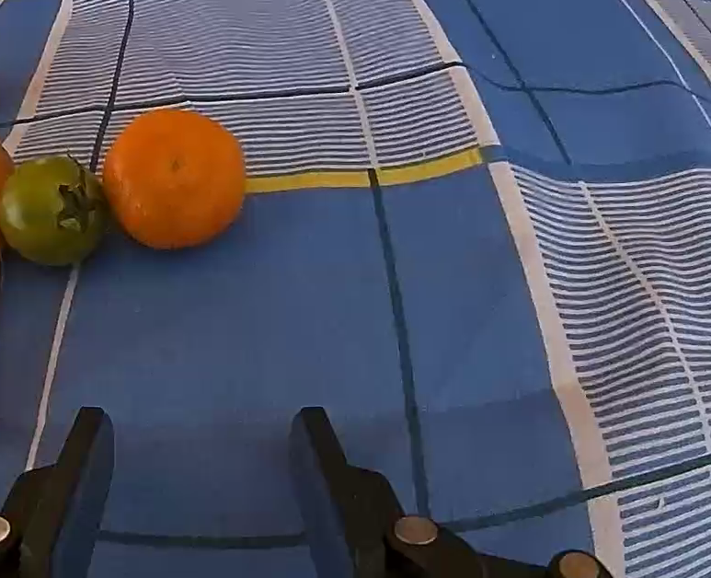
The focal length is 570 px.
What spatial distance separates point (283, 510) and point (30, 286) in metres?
0.10

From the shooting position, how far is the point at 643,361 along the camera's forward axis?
139 mm

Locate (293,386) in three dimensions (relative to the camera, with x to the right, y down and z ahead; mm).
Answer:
(-15, 24, 137)

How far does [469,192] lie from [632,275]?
0.191 ft

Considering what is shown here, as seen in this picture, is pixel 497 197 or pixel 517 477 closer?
pixel 517 477

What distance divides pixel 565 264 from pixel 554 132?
64 mm

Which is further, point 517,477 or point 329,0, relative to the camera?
point 329,0

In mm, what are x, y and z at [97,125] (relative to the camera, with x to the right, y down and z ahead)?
(-92, -61, 186)

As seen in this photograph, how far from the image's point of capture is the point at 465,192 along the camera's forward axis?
174 millimetres

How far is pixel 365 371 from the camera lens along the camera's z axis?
14.1cm

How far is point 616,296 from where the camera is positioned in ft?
0.51

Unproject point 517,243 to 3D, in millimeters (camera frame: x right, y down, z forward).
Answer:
(49, -13, 164)

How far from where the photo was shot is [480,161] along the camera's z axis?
0.18m

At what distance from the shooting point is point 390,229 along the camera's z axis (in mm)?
167

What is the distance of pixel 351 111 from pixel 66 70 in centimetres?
12.3

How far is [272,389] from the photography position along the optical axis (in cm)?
13.6

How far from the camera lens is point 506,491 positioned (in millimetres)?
120

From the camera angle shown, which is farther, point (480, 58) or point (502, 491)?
point (480, 58)

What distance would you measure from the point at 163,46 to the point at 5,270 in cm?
12.2

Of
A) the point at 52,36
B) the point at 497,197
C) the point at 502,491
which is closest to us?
the point at 502,491

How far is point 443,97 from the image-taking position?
195 mm

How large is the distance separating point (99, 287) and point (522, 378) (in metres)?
0.12

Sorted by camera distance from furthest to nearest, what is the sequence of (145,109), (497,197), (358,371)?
(145,109) > (497,197) > (358,371)
